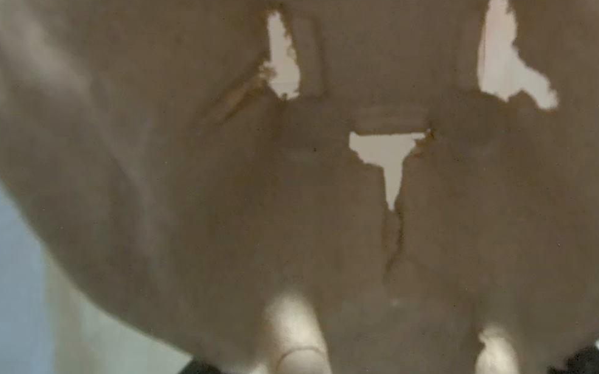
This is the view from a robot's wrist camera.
**Estimate how far from the lens the spot at pixel (598,334) is. Use inches. Round it. Return JSON.**
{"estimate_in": 3}

**how far is the spot at pixel (543,361) from the spot at pixel (223,318) in real life
Use inches. Round it. Return JSON.**
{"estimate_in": 2}

**Hey, which is nearer the camera, the spot at pixel (148,320) or the spot at pixel (31,294)? Return JSON.**
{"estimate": "spot at pixel (148,320)"}

**Can you measure the spot at pixel (53,366) to the spot at pixel (255,324), in inches? Round it. Return JSON.**
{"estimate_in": 10}

**Compute the depth of the spot at pixel (255,324) in camera coordinates. Use inches. Round it. Return JSON.**
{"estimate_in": 3}

**the depth at the spot at pixel (543,361), in inches? Round it. Return JSON.**
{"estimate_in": 3}

**what's the real distance the spot at pixel (148,320) to the spot at pixel (598,334)
Use inches. Round it. Return JSON.**
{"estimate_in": 4}

